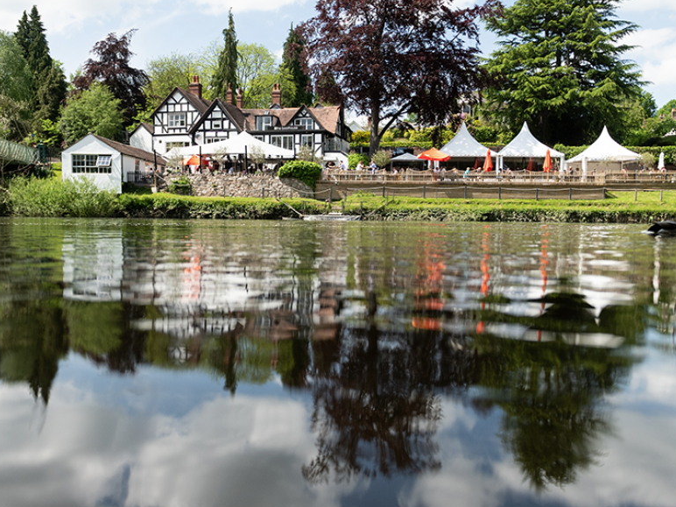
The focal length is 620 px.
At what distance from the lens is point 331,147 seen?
223 ft

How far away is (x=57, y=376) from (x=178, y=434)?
117 cm

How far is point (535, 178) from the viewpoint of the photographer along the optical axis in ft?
141

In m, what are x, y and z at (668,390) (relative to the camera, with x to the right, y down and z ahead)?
(1.61, 0.67, 3.02)

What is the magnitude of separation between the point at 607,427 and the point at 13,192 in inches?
1598

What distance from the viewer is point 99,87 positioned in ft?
217

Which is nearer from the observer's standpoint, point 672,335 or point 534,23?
point 672,335

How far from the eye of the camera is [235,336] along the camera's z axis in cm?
419

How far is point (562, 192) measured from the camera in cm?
4095

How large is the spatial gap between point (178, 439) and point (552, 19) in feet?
221

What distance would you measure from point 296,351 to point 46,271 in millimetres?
5651

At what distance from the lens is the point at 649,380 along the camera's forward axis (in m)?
3.20

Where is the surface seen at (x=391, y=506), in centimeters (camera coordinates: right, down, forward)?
(16, 77, 188)

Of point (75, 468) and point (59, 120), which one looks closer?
point (75, 468)

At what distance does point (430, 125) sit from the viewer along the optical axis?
163 feet

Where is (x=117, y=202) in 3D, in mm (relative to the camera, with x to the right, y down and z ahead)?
(-13156, -3032, 36682)

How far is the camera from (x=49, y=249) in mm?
12124

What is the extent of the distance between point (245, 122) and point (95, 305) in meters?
64.7

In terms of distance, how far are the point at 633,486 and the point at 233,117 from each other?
219 ft

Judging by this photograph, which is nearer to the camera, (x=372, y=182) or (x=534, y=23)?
(x=372, y=182)

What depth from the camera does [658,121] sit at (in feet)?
245

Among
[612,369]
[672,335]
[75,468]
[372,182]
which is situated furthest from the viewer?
[372,182]

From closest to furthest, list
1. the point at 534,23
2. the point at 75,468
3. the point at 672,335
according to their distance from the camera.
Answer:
the point at 75,468
the point at 672,335
the point at 534,23
